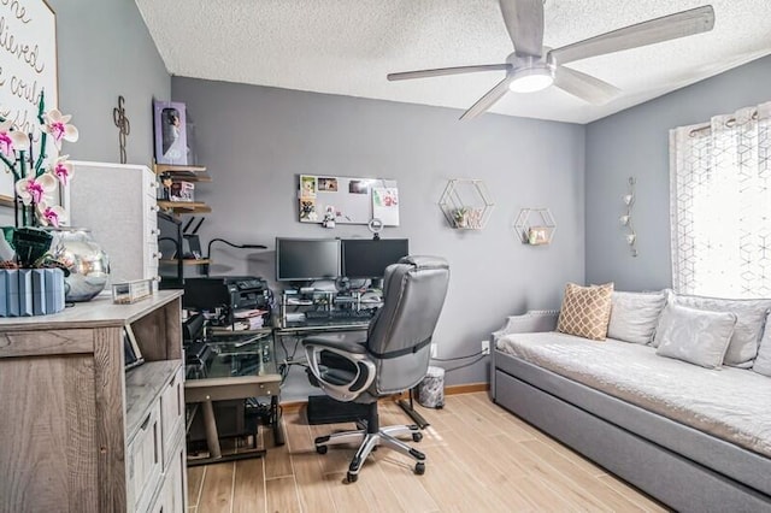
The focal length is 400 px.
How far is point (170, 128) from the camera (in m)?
2.324
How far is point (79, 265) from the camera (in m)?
1.004
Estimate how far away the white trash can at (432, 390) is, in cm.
309.4
